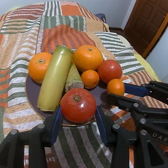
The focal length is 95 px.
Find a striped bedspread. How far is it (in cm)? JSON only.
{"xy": [6, 77], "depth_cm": 18.3}
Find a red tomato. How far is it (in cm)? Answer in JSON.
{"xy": [78, 105], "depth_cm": 10.5}
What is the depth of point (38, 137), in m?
0.06
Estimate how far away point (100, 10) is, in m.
1.25
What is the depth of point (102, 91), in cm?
19.2
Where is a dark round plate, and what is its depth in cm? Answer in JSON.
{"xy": [100, 92], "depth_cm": 19.1}
